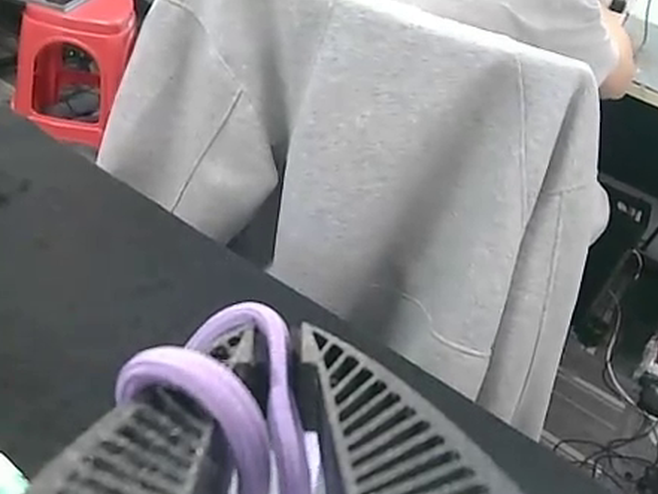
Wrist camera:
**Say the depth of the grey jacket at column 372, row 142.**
0.627 metres

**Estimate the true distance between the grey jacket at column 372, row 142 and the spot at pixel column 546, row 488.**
0.322 metres

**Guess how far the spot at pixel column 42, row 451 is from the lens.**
0.453 metres

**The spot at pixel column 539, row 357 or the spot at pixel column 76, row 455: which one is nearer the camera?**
the spot at pixel column 76, row 455

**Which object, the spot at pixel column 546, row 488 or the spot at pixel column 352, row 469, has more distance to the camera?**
the spot at pixel column 546, row 488

